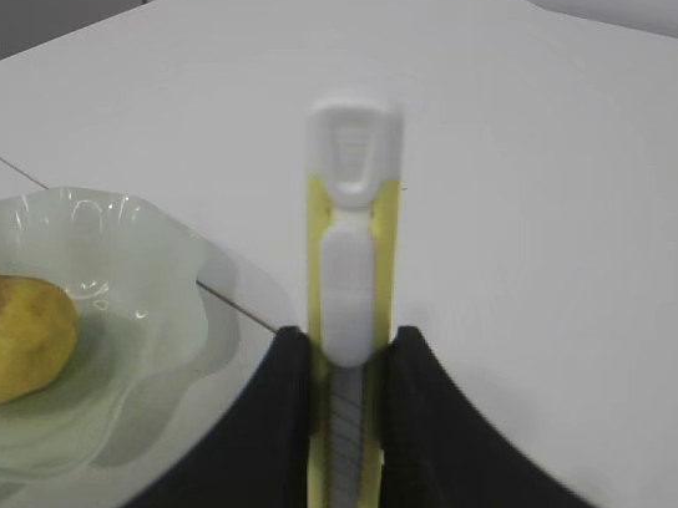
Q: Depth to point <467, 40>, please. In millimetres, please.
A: That's 686 mm.
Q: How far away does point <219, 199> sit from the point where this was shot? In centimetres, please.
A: Roughly 48.6 cm.
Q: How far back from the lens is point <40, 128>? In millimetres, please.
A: Approximately 583 mm.
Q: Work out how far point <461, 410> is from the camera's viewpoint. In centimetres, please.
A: I'd estimate 8.7 cm.
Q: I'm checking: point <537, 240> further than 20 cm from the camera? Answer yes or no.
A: Yes
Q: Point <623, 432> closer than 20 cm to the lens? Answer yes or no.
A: No
